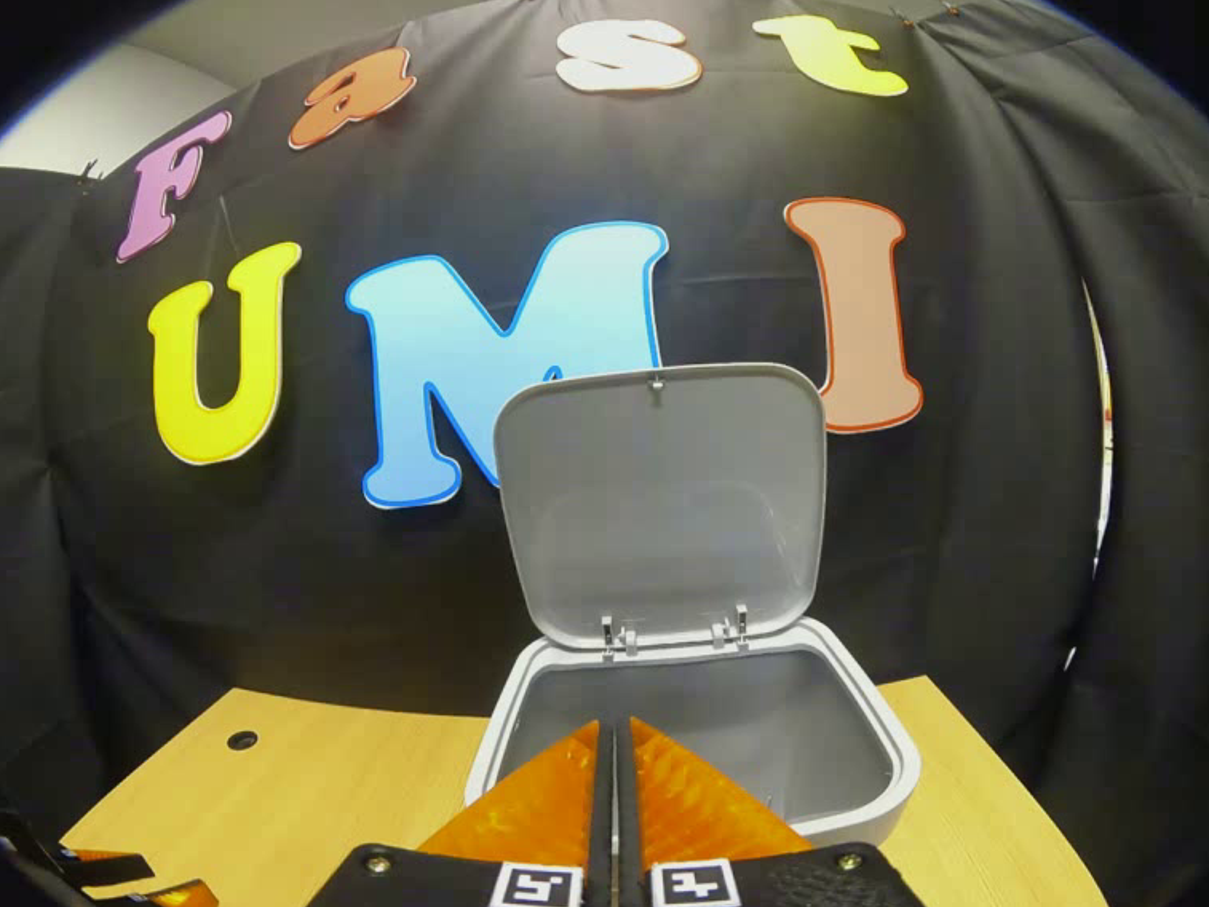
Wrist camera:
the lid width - 19.6cm
